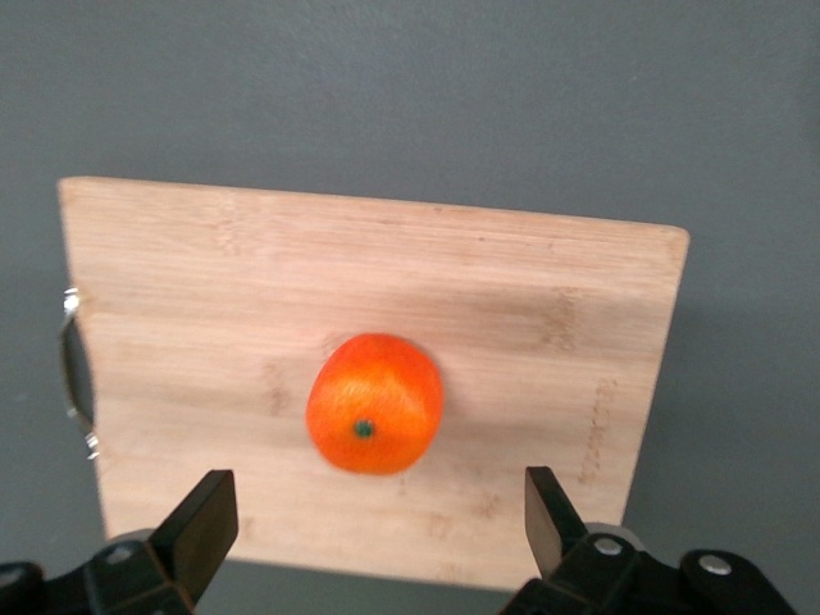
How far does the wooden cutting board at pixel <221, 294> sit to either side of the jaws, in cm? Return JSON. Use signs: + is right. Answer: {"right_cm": -9.7}
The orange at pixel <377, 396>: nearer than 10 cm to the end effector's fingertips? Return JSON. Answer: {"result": true}
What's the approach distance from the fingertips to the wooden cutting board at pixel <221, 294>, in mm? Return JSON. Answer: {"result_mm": 116}
